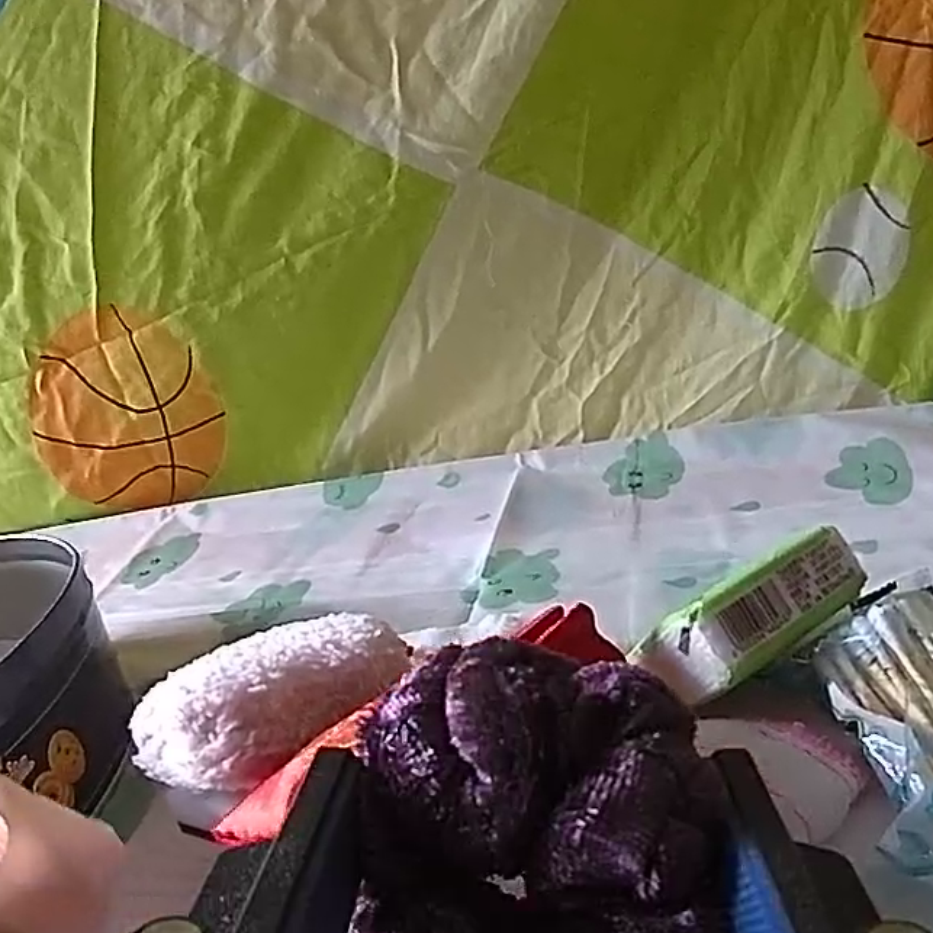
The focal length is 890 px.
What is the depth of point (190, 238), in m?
0.47
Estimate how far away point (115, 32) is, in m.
0.41
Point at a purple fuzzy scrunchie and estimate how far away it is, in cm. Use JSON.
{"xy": [541, 821], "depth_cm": 10.5}
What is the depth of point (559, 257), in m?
0.48
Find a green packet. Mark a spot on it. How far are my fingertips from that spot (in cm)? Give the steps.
Where the fingertips would meet: pixel (531, 785), depth ≈ 12.9 cm
Green packet: pixel (750, 618), depth ≈ 24.9 cm
Forward = object depth - fingertip depth = 24.9 - 12.9 = 12.0 cm
Right of the fingertips ≈ 6.4 cm
Down from the fingertips ≈ -1.4 cm
Total distance = √(forward² + right² + down²) = √(12.0² + 6.4² + (-1.4)²) = 13.7 cm
